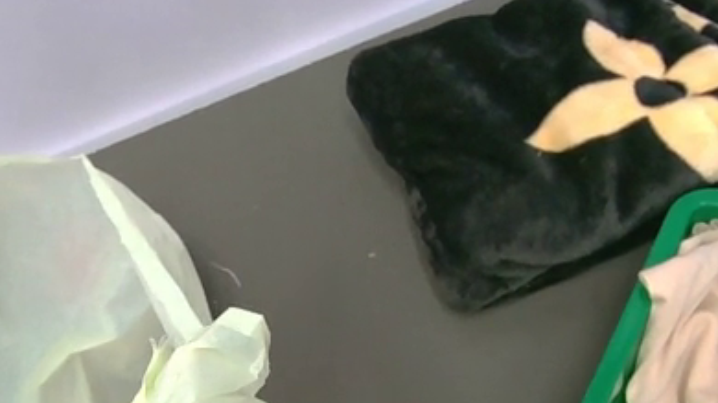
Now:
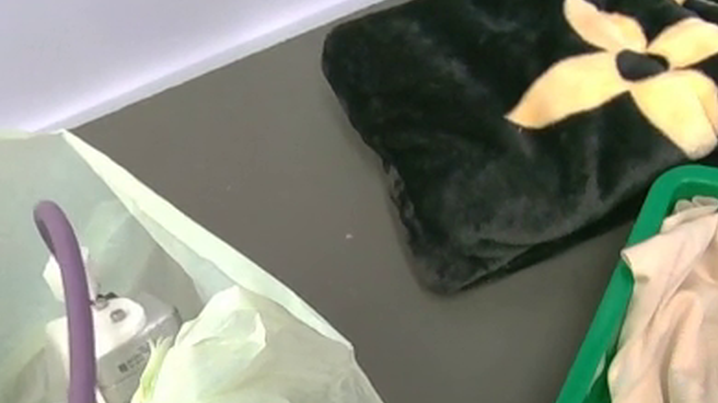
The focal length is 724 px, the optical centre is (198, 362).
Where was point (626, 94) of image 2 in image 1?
[645, 120]
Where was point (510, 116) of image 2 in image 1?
[530, 141]
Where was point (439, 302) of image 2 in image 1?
[459, 320]
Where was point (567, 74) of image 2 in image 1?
[587, 100]
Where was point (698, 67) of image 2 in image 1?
[716, 93]
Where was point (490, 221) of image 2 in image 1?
[510, 242]
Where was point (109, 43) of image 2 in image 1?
[140, 66]
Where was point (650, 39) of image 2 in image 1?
[669, 66]
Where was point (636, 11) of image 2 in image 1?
[654, 39]
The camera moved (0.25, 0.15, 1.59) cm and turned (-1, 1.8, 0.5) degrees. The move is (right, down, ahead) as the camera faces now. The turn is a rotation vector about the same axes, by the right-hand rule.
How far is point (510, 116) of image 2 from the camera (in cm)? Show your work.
In image 1: (530, 141)
Lens distortion: small
With the camera's turn undone = (530, 141) rotated by (1, -1.8, -0.5) degrees = (503, 127)
Parallax in y = 127 - 116 = 11 px
Pixels from centre = 127 - 362 = -235 px
Depth = (focal length * move down - pixels from centre * move ahead) / parallax = (724 * 0.15 - (-235) * 1.59) / 11 = (108.6 - (-373.65)) / 11 = 482.25 / 11 = 43.8 cm
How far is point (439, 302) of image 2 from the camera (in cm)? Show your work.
In image 1: (459, 320)
Lens distortion: small
With the camera's turn undone = (459, 320) rotated by (1, -1.8, -0.5) degrees = (433, 306)
Parallax in x = 433 - 439 = -6 px, too small to triangulate
Depth by eye ≈ 48.8 cm
